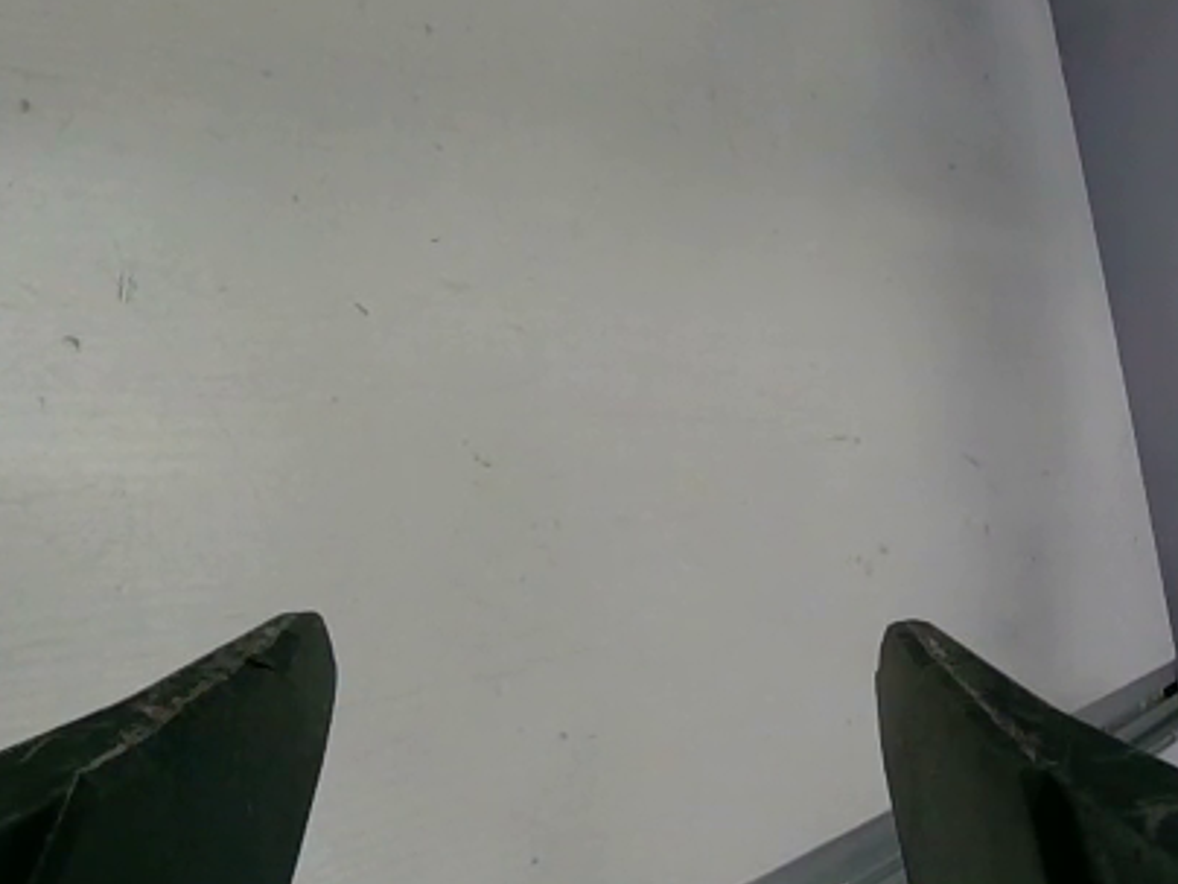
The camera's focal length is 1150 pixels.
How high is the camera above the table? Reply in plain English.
It's 26.5 cm up.
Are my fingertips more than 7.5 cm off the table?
yep
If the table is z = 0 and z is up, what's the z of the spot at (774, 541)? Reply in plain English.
Its height is 0.0 cm.
